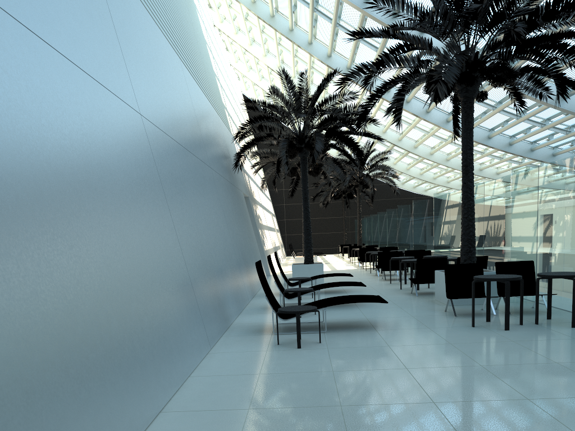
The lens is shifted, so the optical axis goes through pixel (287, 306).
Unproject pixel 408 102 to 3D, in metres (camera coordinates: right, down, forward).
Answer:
(5.14, -8.68, 20.79)

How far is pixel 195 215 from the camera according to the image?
26.9 ft

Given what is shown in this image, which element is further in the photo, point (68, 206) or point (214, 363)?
point (214, 363)

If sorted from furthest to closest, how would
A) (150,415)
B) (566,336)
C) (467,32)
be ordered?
1. (467,32)
2. (566,336)
3. (150,415)

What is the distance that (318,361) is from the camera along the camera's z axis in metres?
5.96

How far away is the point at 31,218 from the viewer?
3133 millimetres

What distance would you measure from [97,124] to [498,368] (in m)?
4.82

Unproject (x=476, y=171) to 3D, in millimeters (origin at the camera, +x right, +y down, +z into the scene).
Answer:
(10412, -7449, 26975)

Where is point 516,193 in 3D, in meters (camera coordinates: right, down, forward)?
(4.43, -2.18, 9.47)

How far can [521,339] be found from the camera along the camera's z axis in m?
6.58

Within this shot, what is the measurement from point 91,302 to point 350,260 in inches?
947

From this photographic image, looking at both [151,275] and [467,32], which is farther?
[467,32]

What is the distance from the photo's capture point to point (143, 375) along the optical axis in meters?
4.25

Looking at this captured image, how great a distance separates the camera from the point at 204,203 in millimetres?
9385

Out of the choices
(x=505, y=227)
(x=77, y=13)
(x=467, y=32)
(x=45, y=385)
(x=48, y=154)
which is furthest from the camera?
(x=505, y=227)

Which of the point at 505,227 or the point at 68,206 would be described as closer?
the point at 68,206

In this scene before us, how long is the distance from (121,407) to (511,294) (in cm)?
757

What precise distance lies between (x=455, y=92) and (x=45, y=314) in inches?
398

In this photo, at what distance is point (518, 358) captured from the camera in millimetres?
5657

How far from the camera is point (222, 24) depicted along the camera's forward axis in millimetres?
26300

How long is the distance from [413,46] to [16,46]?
8.82m

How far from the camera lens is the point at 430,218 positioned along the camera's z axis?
1744 cm

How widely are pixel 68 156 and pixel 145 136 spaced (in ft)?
8.80
